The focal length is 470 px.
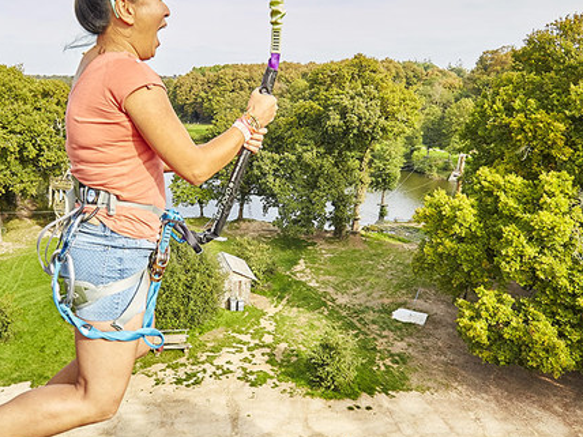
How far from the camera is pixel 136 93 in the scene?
2.25 metres

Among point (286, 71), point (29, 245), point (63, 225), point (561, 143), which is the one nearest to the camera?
point (63, 225)

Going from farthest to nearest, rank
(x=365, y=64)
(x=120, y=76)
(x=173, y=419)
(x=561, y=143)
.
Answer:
(x=365, y=64), (x=561, y=143), (x=173, y=419), (x=120, y=76)

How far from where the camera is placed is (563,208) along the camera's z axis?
1505 cm

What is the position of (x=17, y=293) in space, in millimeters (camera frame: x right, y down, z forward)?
(-11808, 3203, 19148)

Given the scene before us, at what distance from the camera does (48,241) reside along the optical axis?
10.0 ft

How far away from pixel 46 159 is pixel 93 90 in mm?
26244

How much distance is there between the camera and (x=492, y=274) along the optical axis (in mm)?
16953

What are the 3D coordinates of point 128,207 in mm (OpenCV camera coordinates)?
(-903, -63, 2496)

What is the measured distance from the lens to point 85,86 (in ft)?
7.56

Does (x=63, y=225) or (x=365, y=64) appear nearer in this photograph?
(x=63, y=225)

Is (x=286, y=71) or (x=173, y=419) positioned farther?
(x=286, y=71)

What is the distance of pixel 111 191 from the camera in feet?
8.08

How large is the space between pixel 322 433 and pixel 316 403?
1305 mm

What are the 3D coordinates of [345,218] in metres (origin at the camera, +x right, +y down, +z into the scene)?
(3.20, -0.08, 29.38)

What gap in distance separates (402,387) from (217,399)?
6.21m

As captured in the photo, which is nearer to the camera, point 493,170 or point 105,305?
point 105,305

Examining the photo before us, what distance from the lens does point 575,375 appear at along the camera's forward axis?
17.8 m

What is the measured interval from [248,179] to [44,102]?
13568 millimetres

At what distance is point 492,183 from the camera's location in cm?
1656

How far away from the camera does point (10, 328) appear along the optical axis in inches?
634

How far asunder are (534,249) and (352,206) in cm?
1505

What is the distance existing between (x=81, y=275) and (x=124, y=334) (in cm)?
40
